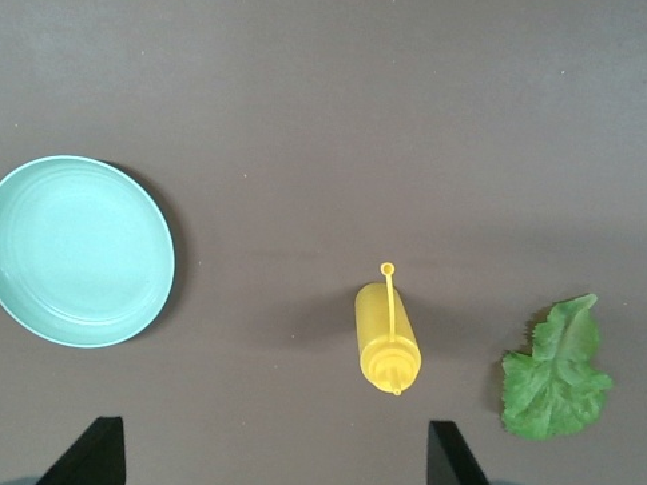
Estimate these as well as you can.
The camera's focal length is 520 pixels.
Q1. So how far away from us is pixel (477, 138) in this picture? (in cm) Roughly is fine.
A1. 50 centimeters

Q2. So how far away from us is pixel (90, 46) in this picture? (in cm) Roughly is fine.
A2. 49 centimeters

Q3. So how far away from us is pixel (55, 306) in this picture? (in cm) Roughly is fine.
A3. 54 centimeters

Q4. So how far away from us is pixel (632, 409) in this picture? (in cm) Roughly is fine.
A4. 56 centimeters

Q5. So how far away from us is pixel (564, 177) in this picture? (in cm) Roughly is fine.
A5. 51 centimeters

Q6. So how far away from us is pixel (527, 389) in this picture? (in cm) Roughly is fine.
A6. 54 centimeters

